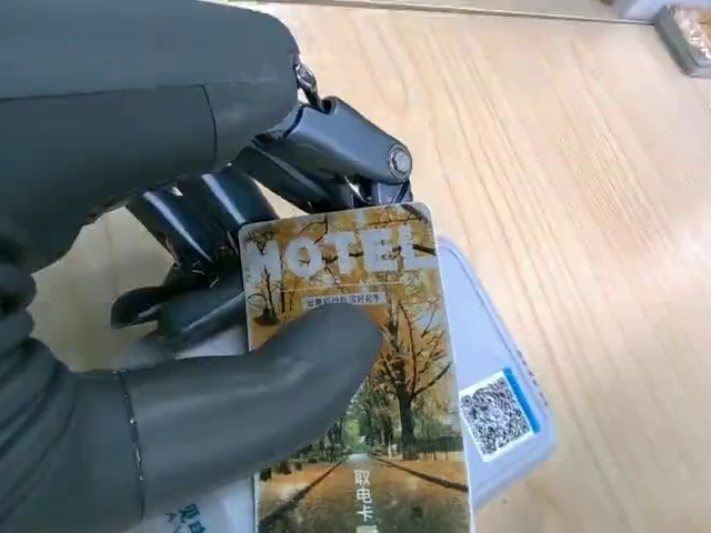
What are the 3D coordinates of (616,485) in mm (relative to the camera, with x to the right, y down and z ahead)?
(99, 83, 179)

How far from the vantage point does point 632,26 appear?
0.374 metres

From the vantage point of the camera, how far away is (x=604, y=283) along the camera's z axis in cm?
22.8

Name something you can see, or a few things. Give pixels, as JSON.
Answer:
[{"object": "hotel card", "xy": [368, 388]}, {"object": "table", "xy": [646, 279]}]

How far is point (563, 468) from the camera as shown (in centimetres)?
17.6

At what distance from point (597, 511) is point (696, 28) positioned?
1.233ft

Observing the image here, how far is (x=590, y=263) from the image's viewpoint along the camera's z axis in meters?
0.232

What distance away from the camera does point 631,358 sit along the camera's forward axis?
0.211 meters

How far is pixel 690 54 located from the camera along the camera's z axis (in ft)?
1.146

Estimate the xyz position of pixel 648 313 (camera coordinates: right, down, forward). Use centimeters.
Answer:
(14.0, 2.3, 22.8)

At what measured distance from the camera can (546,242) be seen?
228 mm

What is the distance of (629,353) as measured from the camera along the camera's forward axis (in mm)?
212
